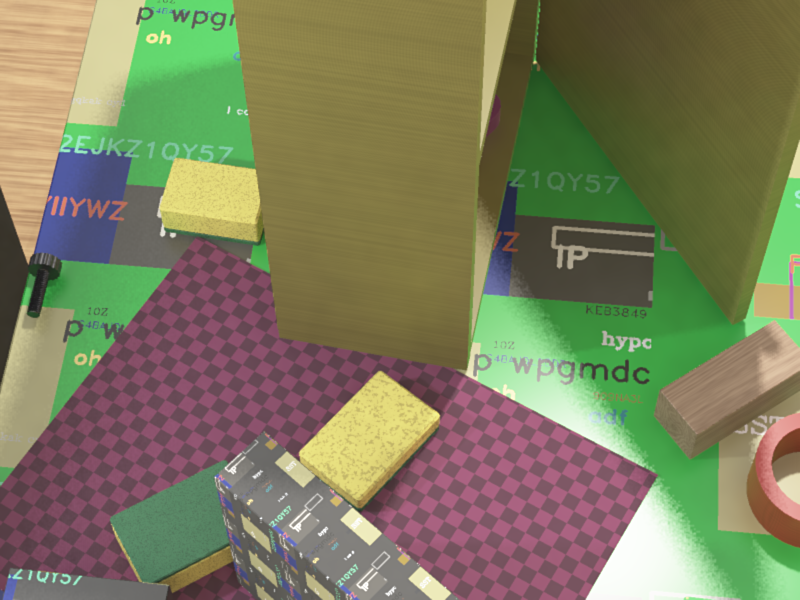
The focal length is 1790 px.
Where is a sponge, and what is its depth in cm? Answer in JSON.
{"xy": [176, 532], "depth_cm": 142.8}
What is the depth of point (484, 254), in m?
1.588
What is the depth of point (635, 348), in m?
1.556
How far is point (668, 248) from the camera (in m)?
1.610
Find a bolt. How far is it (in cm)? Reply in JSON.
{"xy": [42, 274], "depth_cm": 158.0}
